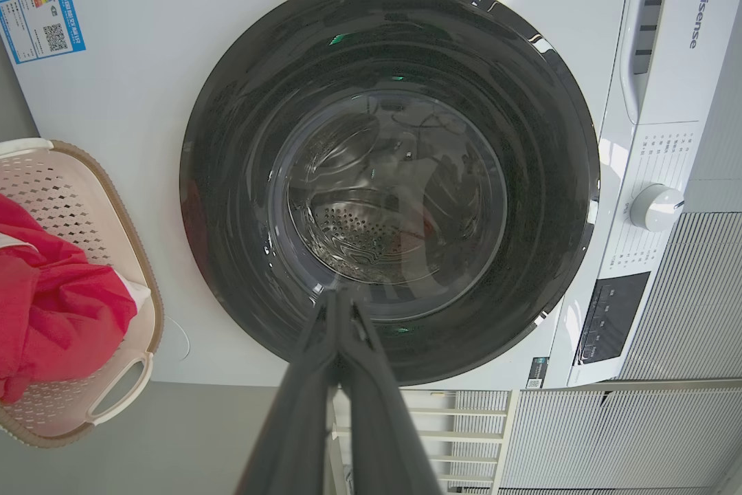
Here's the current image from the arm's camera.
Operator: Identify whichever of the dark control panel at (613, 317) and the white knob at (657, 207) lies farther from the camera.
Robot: Seen from the camera, of the dark control panel at (613, 317) and the white knob at (657, 207) the further one is the dark control panel.
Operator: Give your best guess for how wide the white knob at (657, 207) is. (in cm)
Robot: For the white knob at (657, 207), the width is 4.6 centimetres.
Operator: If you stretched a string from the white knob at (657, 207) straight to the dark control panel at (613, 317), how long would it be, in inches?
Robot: The distance from the white knob at (657, 207) to the dark control panel at (613, 317) is 6.1 inches.
